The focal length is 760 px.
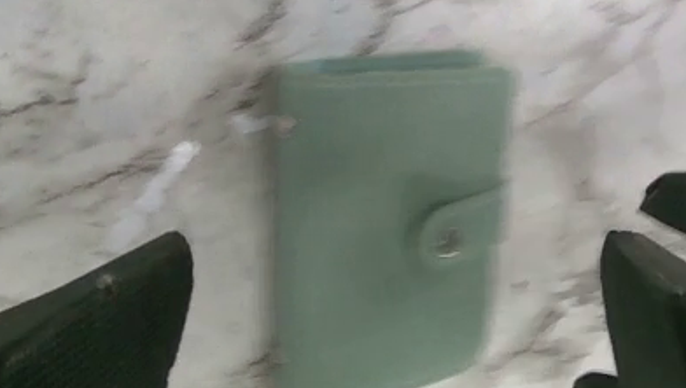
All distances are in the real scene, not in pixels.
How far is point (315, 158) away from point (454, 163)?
0.165 ft

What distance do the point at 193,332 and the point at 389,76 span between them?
0.09 m

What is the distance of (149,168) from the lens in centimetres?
20.5

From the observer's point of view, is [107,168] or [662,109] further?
[662,109]

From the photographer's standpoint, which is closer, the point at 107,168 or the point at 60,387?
the point at 60,387

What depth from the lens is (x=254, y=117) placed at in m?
0.22

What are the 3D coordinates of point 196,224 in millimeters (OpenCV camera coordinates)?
(-39, 8, 216)

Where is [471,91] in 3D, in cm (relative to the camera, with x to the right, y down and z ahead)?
(4.1, -3.3, 23.8)

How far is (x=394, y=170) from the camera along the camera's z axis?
232 millimetres

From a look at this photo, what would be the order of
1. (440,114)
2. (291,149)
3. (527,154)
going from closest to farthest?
(291,149), (440,114), (527,154)

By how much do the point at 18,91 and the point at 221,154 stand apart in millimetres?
53

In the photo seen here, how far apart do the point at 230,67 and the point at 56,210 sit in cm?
5.6

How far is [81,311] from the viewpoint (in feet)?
0.35

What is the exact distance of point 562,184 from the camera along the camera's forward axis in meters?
0.29

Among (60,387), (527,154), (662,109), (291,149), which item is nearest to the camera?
(60,387)

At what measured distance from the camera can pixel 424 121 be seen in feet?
0.76

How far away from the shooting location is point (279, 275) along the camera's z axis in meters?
0.23

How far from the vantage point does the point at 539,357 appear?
1.011 feet

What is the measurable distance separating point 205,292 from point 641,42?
0.19m

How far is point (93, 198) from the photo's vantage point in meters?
0.20

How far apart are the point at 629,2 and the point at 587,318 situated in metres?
0.13

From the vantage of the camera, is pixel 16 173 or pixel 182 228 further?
pixel 182 228

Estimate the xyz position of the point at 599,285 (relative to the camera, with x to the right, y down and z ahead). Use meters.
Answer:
(0.110, 0.039, 0.316)
